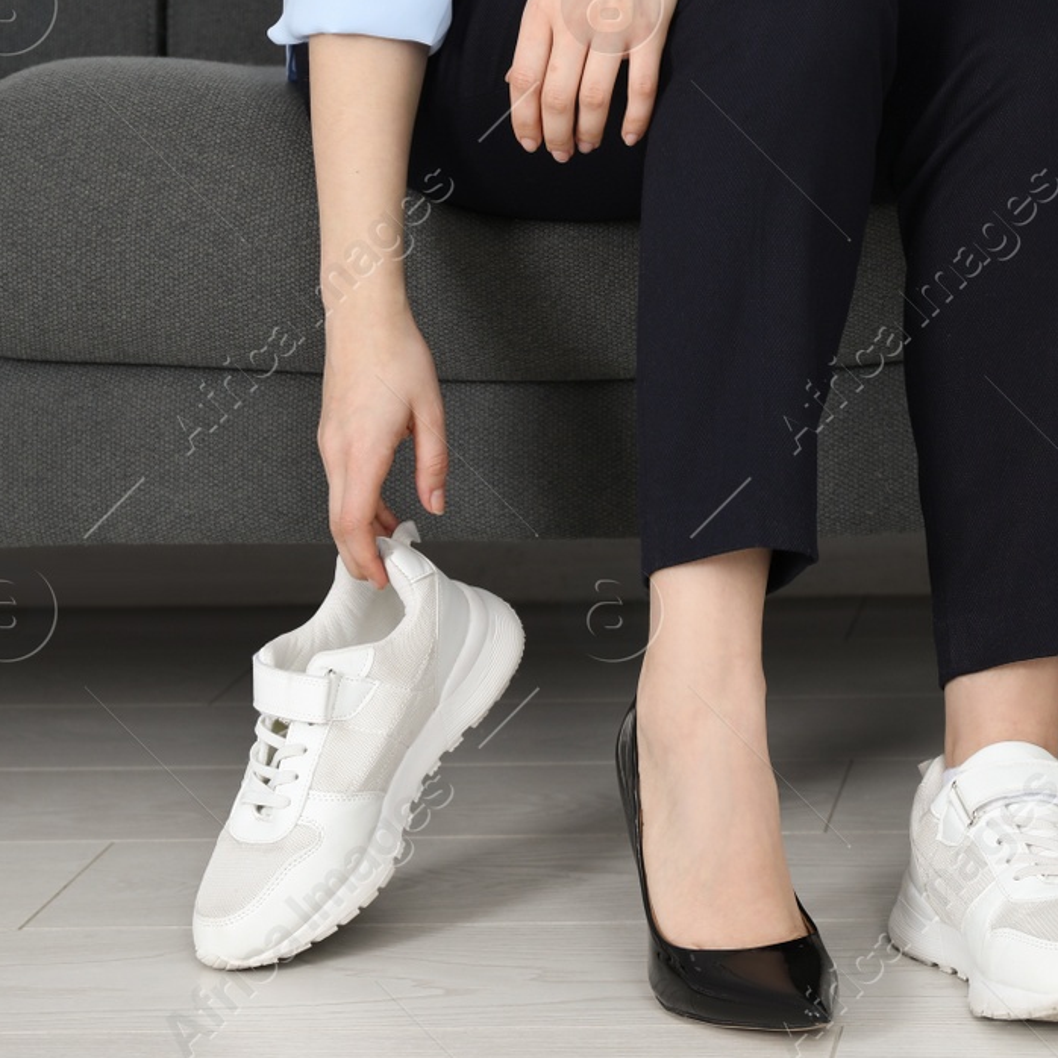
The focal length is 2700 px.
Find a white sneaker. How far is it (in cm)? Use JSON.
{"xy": [346, 752], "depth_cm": 129.0}
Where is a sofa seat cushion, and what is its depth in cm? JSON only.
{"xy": [497, 299], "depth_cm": 144.6}
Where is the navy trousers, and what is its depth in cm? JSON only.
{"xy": [782, 238], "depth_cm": 120.7}
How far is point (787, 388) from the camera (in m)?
1.199
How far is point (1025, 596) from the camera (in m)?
1.243
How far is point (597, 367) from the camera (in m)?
1.456
